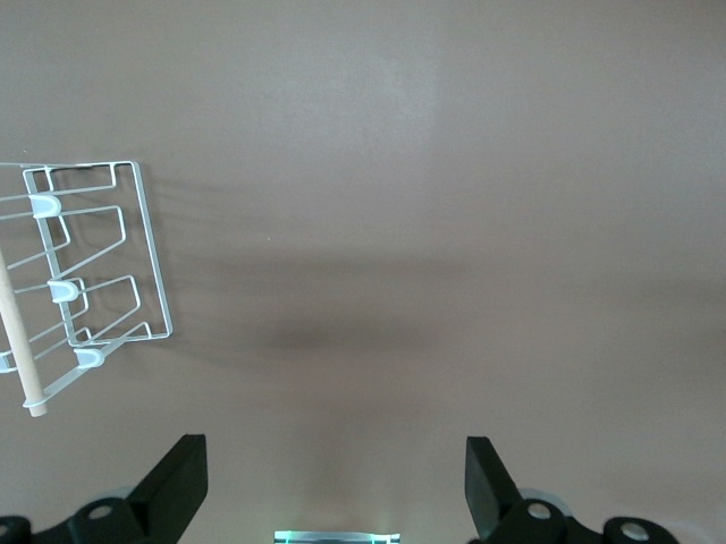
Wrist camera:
Query: Can you tell how far pixel <667, 246> is from the camera, in cm?
Result: That's 57.0 cm.
Query: Can you tell how far pixel <590, 94> is from the camera, in cm?
Result: That's 51.9 cm.
Query: Can you tell how far pixel <647, 466> is from the camera, in cm?
Result: That's 65.9 cm.
Query: Can you tell how far pixel <321, 470> is from the camera, in cm?
Result: That's 64.8 cm.
Query: Can you tell how far pixel <546, 438> is from the camera, in cm?
Result: That's 64.3 cm.
Query: Can you tell how far pixel <294, 375> is from the camera, in cm?
Result: That's 60.6 cm.
Query: If I'm looking through this camera, how far away is pixel <566, 277>, in cm?
Result: It's roughly 57.8 cm from the lens.
Query: How far are pixel <294, 375> and pixel <321, 470> from each other, in cm?
Result: Roughly 16.0 cm in a straight line.
